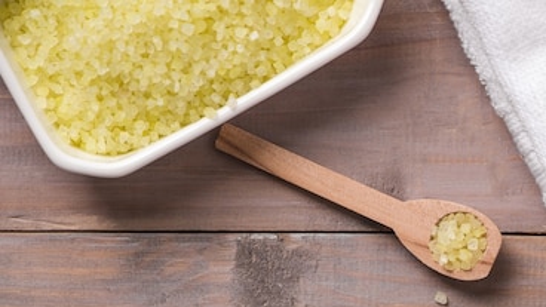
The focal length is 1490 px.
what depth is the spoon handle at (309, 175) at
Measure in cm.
Roughly 52.3 cm.
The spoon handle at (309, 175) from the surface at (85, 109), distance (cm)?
Roughly 7.9 cm.
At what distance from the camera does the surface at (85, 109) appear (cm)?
Roughly 50.2 cm.
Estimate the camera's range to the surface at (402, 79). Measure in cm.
Roughly 53.1 cm.
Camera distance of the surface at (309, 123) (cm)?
Roughly 53.0 cm.
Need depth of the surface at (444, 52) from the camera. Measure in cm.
Roughly 53.1 cm.
